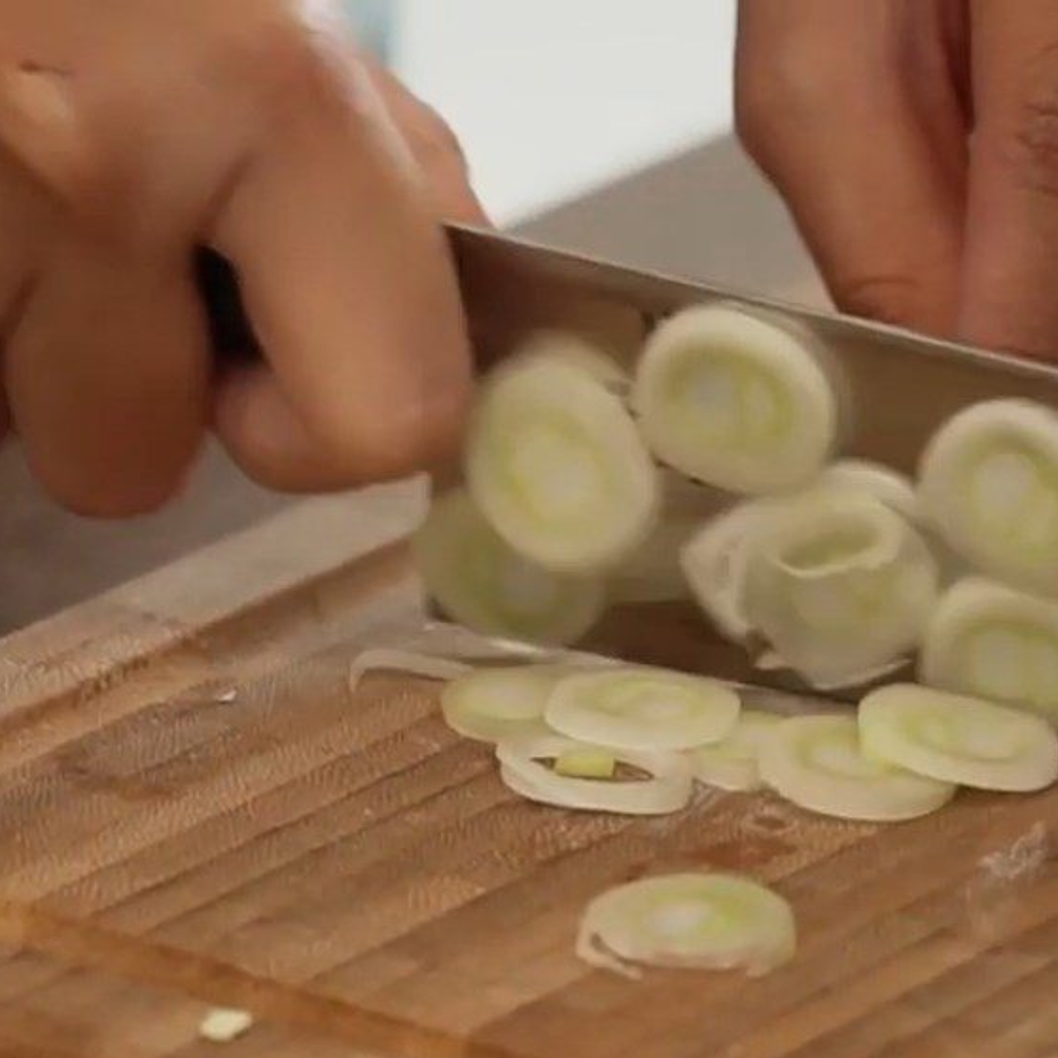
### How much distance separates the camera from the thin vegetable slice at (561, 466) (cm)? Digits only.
65.7

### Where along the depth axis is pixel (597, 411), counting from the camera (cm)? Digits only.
65.1

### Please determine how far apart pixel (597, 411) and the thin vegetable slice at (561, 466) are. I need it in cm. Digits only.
0.9

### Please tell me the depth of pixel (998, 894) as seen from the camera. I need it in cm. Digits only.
62.2

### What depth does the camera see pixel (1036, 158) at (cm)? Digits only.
66.5

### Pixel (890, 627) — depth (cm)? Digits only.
65.8

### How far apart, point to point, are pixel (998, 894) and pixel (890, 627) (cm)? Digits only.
4.8

